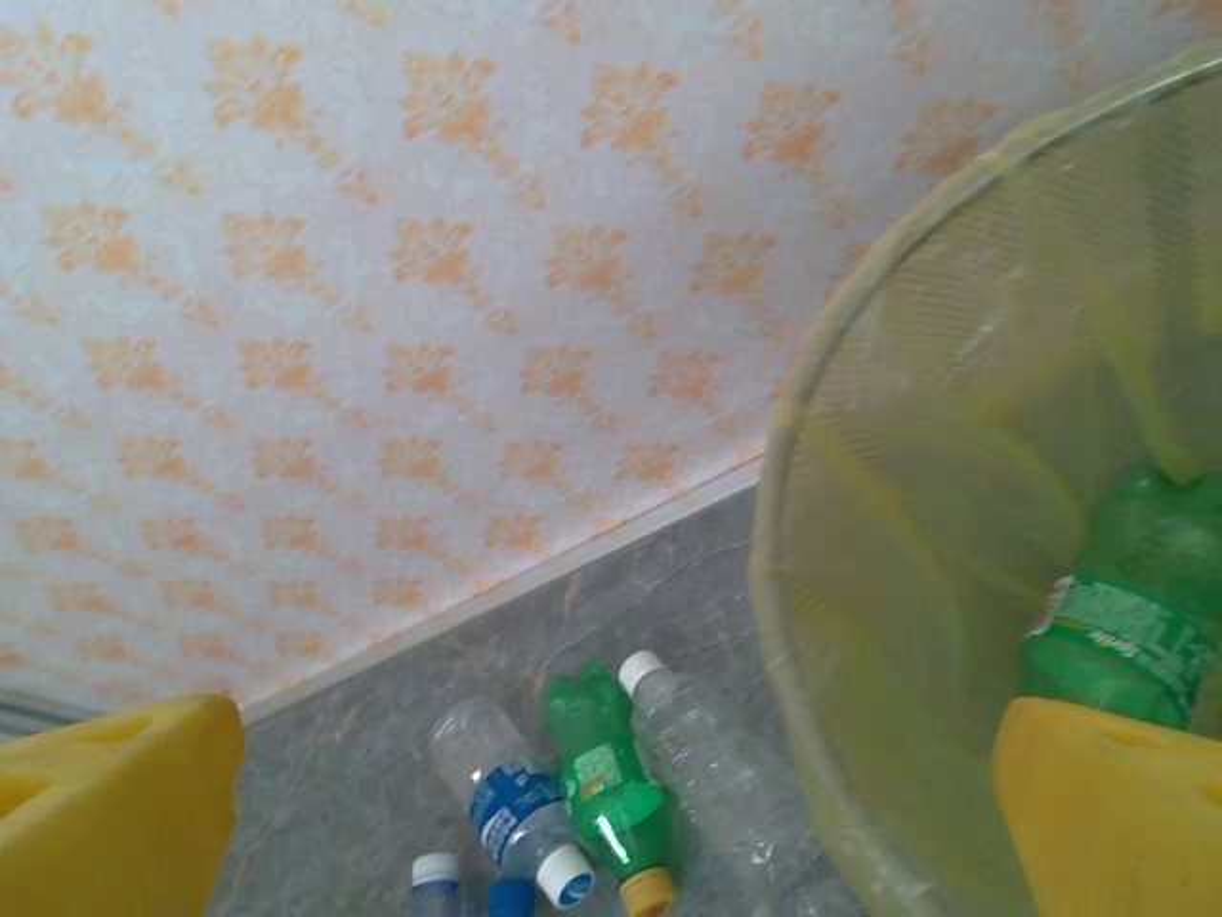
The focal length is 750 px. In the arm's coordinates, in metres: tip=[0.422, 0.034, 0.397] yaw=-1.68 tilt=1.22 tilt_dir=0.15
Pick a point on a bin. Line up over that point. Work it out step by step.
Bin: at (898, 575)
Where the gripper would land: (882, 862)
Offset right in the image ≈ 0.007 m
Offset up in the image ≈ 0.092 m
Image right, in the arm's axes = (cos(yaw), sin(yaw)) = (cos(-1.68), sin(-1.68)) = (-0.109, -0.994)
Image up, in the arm's axes = (-sin(yaw), cos(yaw)) = (0.994, -0.109)
Move = offset right * image right + offset up * image up = 0.007 * (-0.109, -0.994) + 0.092 * (0.994, -0.109) = (0.091, -0.017) m
Target = tip + move = (0.422, 0.034) + (0.091, -0.017) = (0.513, 0.017) m
Distance to move = sqrt(0.091^2 + (-0.017)^2) = 0.093 m
Lined up before moving (within 0.02 m)? 0.093 >= 0.02, so no
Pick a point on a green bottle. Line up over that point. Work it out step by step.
Green bottle: at (1125, 614)
Where the gripper would land: (882, 862)
Offset right in the image ≈ 0.067 m
Offset up in the image ≈ 0.107 m
Image right, in the arm's axes = (cos(yaw), sin(yaw)) = (cos(-1.68), sin(-1.68)) = (-0.109, -0.994)
Image up, in the arm's axes = (-sin(yaw), cos(yaw)) = (0.994, -0.109)
Move = offset right * image right + offset up * image up = 0.067 * (-0.109, -0.994) + 0.107 * (0.994, -0.109) = (0.099, -0.078) m
Target = tip + move = (0.422, 0.034) + (0.099, -0.078) = (0.521, -0.044) m
Distance to move = sqrt(0.099^2 + (-0.078)^2) = 0.126 m
Lined up before moving (within 0.02 m)? 0.126 >= 0.02, so no
